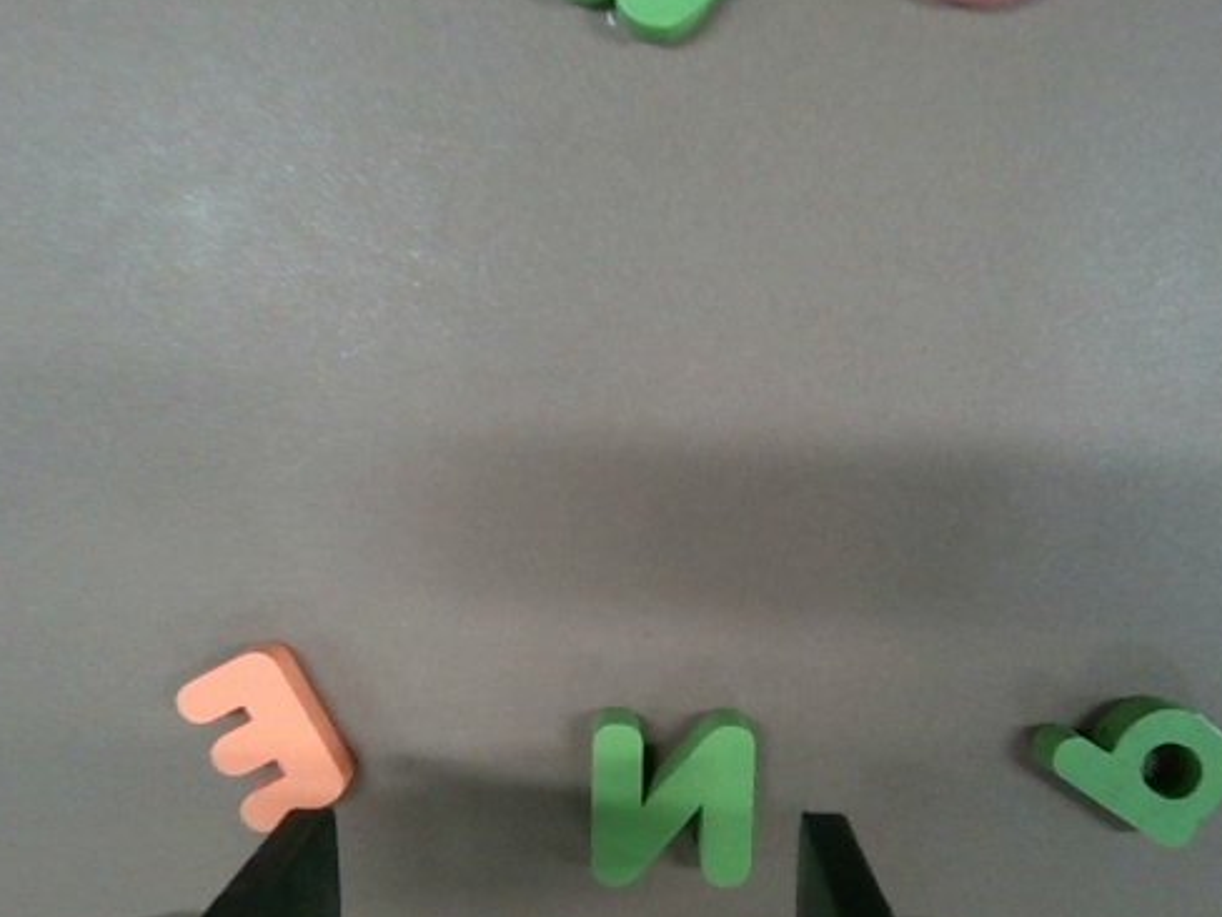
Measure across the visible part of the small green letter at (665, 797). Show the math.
True size ~ 3.0 cm
Edges: (592, 797), (752, 797)
Size in the image = 752 - 592 = 160 px
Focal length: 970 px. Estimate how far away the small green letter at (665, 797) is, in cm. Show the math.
Depth = focal length * true size / size in the image = 970 * 3.0 / 160 = 18.2 cm
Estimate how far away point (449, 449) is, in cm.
17.6
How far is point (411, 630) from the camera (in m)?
0.18
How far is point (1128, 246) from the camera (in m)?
0.17
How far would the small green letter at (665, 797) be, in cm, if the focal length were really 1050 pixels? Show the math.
Depth = focal length * true size / size in the image = 1050 * 3.0 / 160 = 19.7 cm
